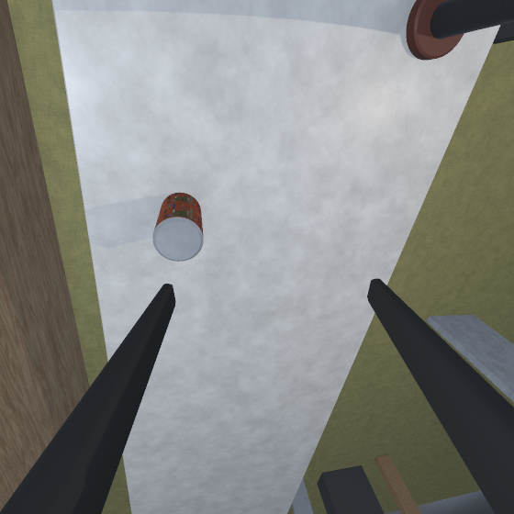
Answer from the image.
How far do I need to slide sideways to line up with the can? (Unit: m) left: 0.10 m
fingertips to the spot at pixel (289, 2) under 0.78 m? yes
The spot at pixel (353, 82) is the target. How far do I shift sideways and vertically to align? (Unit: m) right: 0.15 m, up: 0.12 m
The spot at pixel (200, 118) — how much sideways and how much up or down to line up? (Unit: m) left: 0.08 m, up: 0.07 m
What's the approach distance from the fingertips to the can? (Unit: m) 0.22 m
